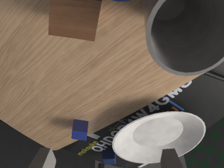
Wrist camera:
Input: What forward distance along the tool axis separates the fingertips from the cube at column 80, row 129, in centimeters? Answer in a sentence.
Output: The along-axis distance from the fingertips to the cube at column 80, row 129 works out to 13.3 cm.
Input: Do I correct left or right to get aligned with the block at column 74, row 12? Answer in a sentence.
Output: For alignment with the block at column 74, row 12, the direction of travel is left.
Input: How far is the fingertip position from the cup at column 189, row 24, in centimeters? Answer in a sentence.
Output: From the fingertips, the distance to the cup at column 189, row 24 comes to 13.2 cm.
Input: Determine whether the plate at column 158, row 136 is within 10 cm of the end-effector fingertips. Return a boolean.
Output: False
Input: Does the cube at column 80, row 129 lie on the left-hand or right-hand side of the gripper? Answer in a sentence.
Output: Measured against the claw, the cube at column 80, row 129 lies left.
